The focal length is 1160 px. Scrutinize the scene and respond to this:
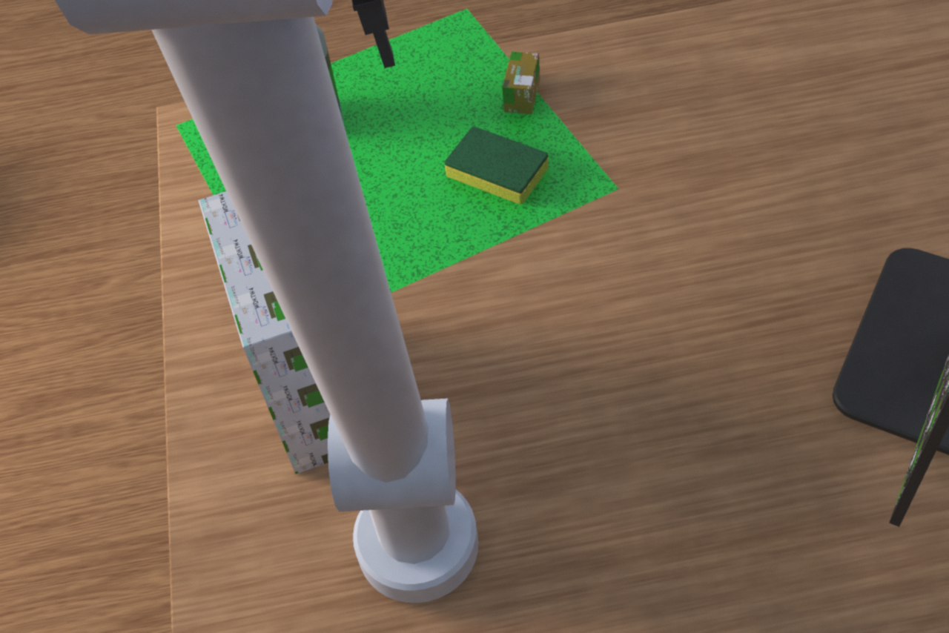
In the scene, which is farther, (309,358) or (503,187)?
(503,187)

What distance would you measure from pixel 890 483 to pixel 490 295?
42.9cm

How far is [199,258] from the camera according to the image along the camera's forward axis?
1.27 meters

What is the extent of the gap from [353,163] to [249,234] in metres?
0.06

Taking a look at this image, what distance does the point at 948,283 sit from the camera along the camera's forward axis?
1.16 m

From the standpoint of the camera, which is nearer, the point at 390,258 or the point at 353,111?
the point at 390,258

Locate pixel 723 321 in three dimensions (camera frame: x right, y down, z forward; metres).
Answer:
(0.250, 0.005, 1.167)

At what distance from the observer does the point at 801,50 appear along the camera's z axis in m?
1.39

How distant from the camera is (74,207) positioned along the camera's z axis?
8.041ft

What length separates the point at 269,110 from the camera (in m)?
0.48

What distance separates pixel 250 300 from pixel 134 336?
4.466ft

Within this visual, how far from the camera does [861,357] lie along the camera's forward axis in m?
1.12

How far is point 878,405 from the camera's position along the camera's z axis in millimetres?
1084

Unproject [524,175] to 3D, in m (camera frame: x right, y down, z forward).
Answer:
(0.055, -0.154, 1.271)

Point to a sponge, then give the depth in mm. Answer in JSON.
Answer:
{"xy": [497, 164], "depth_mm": 1284}

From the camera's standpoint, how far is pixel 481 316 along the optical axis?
1.19 m

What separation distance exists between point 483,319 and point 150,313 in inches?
49.25
